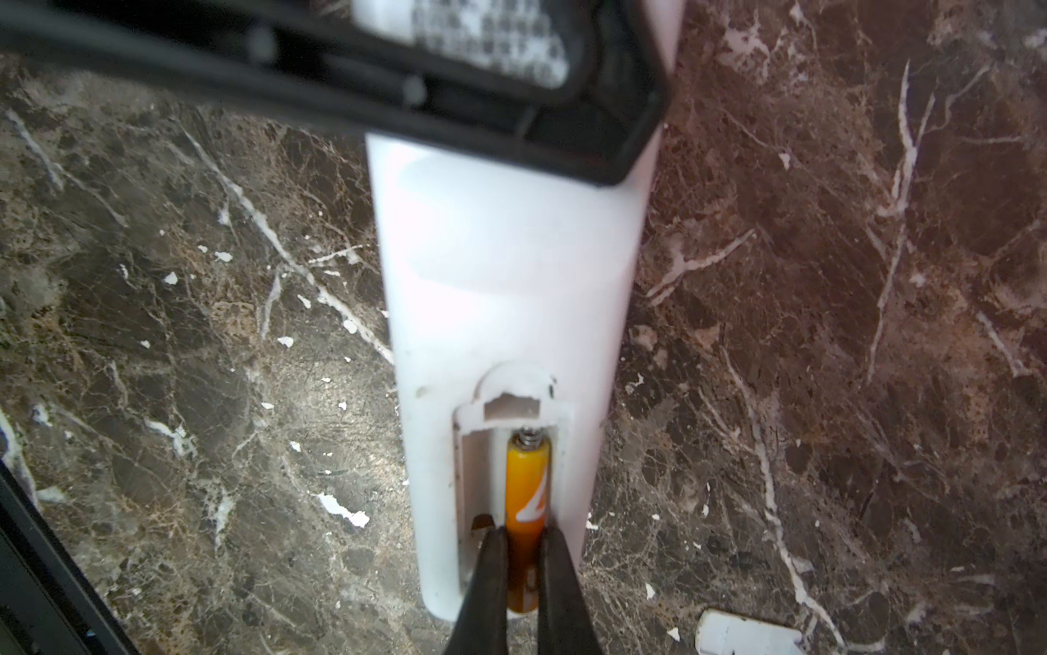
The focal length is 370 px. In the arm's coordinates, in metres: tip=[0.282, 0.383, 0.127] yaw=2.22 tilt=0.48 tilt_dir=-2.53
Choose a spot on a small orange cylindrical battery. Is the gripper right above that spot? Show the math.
Small orange cylindrical battery: at (529, 444)
Where the gripper would land: (511, 436)
Offset right in the image ≈ 0.003 m
Offset up in the image ≈ 0.028 m (measured parallel to the ground, though from here the point appears below the landing spot)
Image right, in the arm's axes = (cos(yaw), sin(yaw)) = (cos(2.22), sin(2.22)) = (-0.605, 0.797)
Image up, in the arm's axes = (-sin(yaw), cos(yaw)) = (-0.797, -0.605)
Move = offset right · image right + offset up · image up = 0.003 · (-0.605, 0.797) + 0.028 · (-0.797, -0.605) = (-0.024, -0.015) m
Goal = tip + move = (0.282, 0.383) + (-0.024, -0.015) = (0.258, 0.368) m
Distance to move = √((-0.024)² + (-0.015)²) = 0.028 m
Lined up (within 0.02 m)? 0.028 ≥ 0.02, so no
